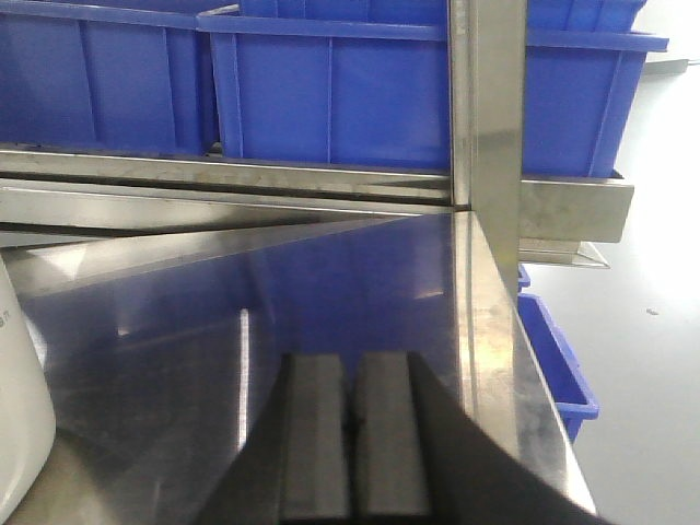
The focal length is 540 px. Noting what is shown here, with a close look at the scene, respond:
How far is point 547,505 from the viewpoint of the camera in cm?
7.1

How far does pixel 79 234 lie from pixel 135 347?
278 mm

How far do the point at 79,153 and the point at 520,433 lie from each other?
0.518 m

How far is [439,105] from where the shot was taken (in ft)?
1.828

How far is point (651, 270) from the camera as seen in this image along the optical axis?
6.639 ft

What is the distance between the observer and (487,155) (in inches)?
19.98

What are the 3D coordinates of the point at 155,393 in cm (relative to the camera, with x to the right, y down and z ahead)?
(-11.1, 8.4, 31.3)

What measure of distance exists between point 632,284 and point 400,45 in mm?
1738

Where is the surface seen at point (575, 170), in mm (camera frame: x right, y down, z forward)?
(257, -87, 619)

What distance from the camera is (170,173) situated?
57.1cm

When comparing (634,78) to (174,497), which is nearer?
(174,497)

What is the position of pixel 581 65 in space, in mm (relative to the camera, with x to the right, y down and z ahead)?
(241, -189, 568)

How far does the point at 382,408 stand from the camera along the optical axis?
9.3 cm

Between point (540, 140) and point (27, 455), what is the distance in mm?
552

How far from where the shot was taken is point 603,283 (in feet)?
6.432

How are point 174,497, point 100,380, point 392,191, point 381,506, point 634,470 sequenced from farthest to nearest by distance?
point 634,470 → point 392,191 → point 100,380 → point 174,497 → point 381,506

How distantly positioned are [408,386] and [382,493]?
0.127 ft

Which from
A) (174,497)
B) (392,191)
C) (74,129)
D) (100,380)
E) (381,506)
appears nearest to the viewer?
(381,506)

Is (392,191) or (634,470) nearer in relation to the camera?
(392,191)

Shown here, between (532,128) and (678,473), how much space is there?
3.445 feet

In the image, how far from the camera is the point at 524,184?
607mm

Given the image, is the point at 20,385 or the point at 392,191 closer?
the point at 20,385

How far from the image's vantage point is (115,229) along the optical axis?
0.576 meters
